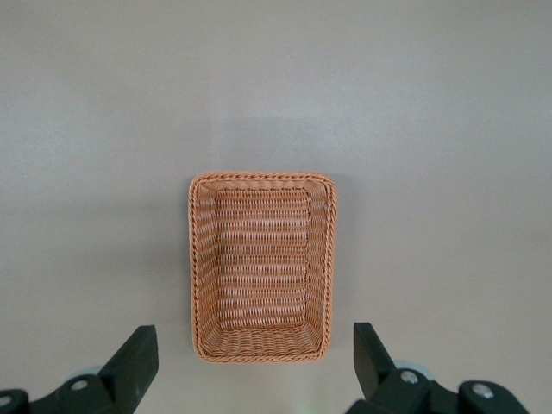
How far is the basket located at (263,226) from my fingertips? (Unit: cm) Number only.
44.7
